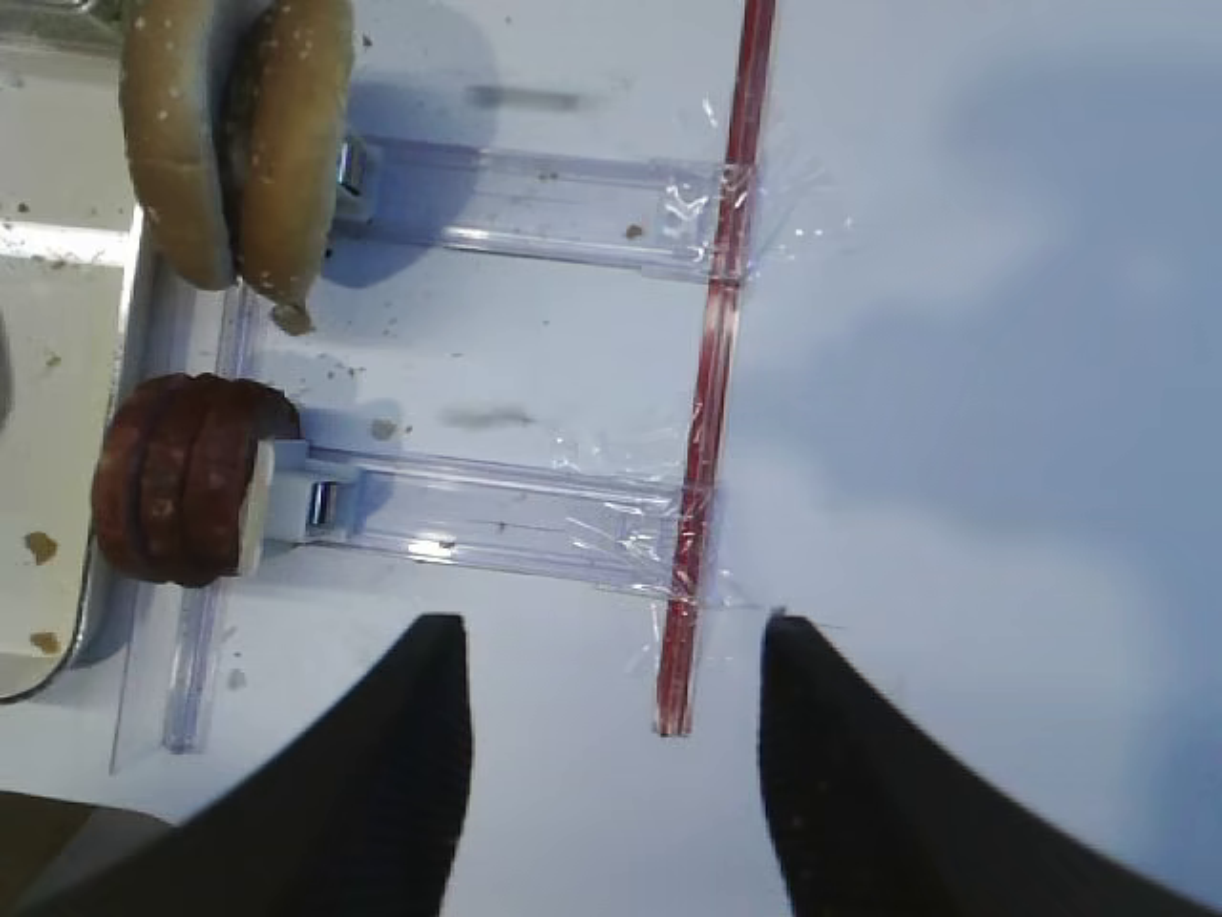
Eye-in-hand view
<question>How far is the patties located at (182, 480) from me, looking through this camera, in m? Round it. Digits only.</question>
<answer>0.27</answer>
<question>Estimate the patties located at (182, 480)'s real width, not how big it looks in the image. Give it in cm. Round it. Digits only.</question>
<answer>5</answer>
